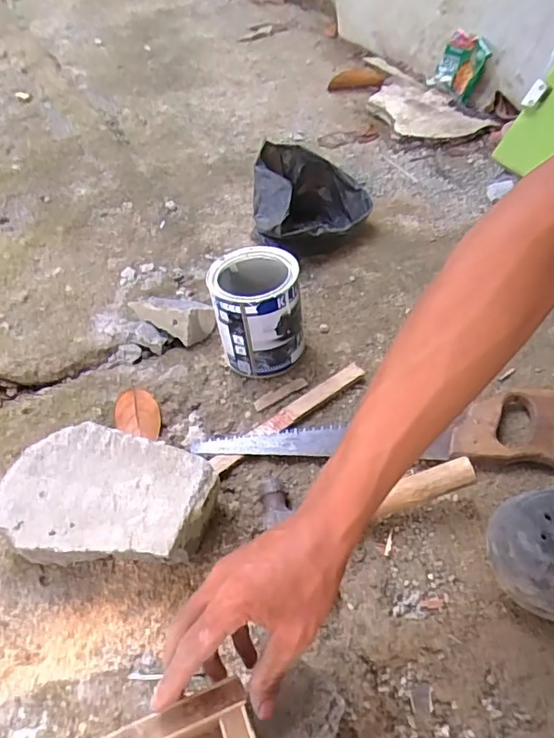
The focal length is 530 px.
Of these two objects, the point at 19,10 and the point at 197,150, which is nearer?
the point at 197,150

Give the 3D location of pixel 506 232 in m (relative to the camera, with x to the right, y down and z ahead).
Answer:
(0.133, -0.079, 0.309)

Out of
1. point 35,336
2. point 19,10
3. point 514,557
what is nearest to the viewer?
point 514,557

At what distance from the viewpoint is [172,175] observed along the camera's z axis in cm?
101.6

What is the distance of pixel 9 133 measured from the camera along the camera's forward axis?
1.179m

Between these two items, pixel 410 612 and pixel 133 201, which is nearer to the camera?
pixel 410 612

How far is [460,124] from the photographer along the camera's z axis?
3.651 feet

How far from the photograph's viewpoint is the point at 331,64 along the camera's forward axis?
140.3 cm

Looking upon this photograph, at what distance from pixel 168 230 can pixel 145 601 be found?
0.629 meters

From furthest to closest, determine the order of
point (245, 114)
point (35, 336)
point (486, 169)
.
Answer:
point (245, 114) > point (486, 169) > point (35, 336)

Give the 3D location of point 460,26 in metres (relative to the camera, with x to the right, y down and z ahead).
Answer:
(0.415, -0.774, 1.204)

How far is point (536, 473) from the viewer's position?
1.904ft

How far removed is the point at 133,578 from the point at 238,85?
120.1 centimetres

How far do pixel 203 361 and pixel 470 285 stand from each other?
0.458 m

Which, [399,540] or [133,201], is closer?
[399,540]

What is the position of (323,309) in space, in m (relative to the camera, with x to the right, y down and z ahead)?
(0.068, -0.088, 0.785)

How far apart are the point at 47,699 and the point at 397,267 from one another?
2.277ft

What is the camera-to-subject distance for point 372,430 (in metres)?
0.345

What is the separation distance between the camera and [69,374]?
0.747 metres

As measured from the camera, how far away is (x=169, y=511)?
0.497m

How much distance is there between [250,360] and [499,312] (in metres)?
0.393

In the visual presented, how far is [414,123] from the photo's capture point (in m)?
1.121

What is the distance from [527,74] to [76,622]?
123.9 centimetres
